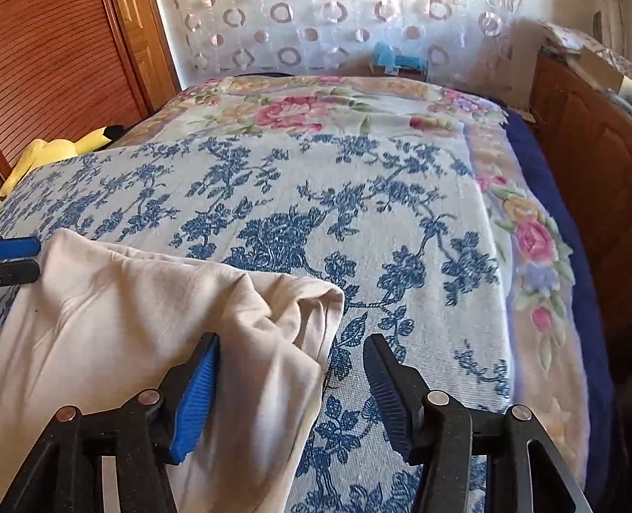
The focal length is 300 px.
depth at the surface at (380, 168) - 21 cm
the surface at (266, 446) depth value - 9 cm
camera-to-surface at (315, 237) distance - 18 cm
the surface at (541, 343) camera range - 37 cm
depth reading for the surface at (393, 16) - 125 cm
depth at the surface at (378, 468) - 10 cm
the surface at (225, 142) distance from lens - 25 cm
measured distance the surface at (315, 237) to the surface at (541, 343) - 44 cm
